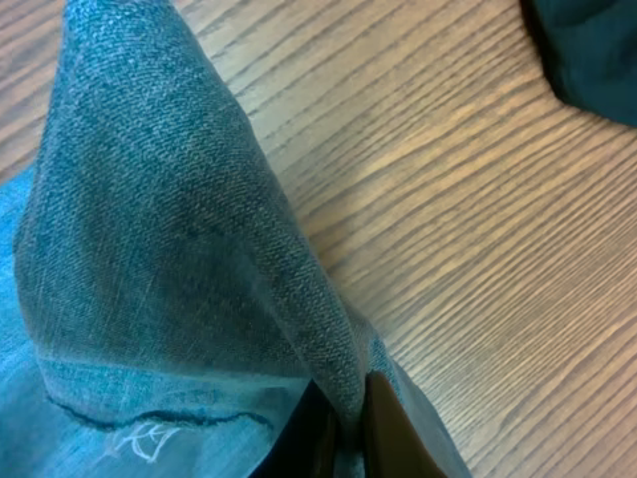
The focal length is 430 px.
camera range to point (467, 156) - 22.1 cm
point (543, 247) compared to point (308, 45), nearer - point (308, 45)
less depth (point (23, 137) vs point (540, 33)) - point (23, 137)
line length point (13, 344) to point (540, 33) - 29.3 cm
